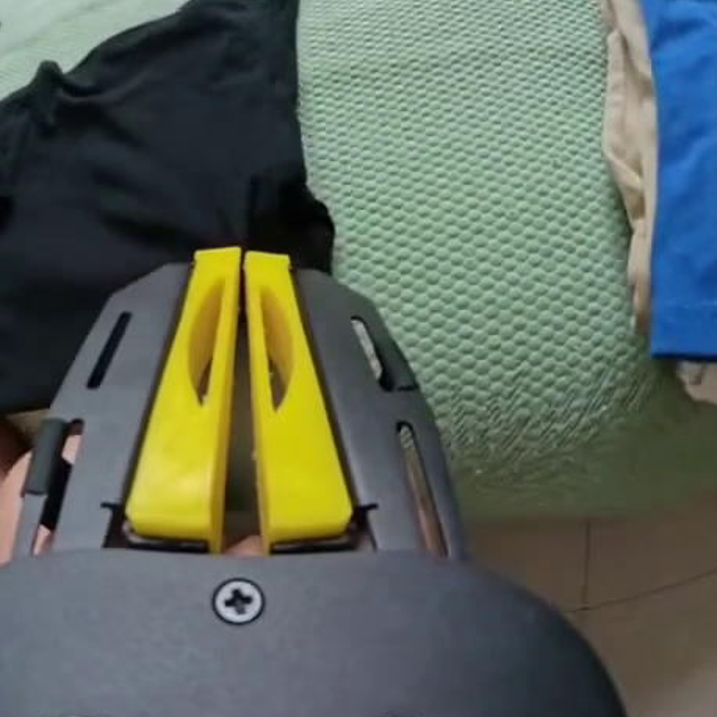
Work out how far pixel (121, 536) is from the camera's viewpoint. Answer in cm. 5.2 cm
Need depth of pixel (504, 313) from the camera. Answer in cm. 19.5 cm
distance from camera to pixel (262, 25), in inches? 9.0 in
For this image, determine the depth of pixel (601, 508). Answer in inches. 8.7 in
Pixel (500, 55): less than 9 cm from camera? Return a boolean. False
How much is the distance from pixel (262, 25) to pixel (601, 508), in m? 0.357 m
